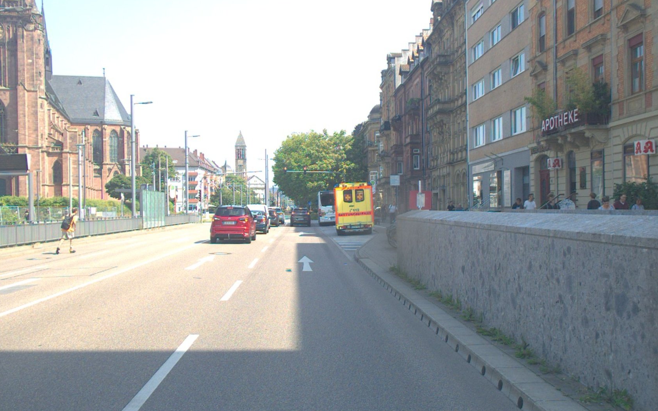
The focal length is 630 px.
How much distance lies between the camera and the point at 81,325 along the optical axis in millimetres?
8369

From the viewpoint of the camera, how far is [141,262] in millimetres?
17989

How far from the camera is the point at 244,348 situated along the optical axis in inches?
274

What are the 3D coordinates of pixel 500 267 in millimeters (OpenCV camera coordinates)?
(1996, 695, 7364)

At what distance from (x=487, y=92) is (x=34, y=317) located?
39.7m

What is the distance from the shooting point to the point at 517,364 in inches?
230

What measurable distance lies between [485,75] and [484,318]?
3954 cm

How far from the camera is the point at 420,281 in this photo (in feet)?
39.7

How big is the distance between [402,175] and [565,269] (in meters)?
73.2

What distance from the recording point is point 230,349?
7.01 m

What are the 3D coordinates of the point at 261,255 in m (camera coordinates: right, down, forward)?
(-2.26, 1.59, 21.26)

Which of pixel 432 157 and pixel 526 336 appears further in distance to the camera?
pixel 432 157

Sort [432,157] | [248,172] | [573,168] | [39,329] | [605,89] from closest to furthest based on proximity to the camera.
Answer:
[39,329], [605,89], [573,168], [432,157], [248,172]

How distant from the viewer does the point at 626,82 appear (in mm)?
25683

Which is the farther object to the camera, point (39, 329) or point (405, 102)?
point (405, 102)

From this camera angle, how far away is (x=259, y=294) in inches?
452

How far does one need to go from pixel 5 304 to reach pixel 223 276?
5.22 metres

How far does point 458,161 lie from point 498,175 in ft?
31.1

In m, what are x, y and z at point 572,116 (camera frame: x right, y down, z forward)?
(10.89, -3.82, 28.27)

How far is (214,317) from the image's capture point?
9.14 metres

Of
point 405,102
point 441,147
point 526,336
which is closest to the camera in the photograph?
point 526,336

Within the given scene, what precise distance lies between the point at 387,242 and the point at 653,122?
10891 mm

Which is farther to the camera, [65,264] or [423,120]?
[423,120]
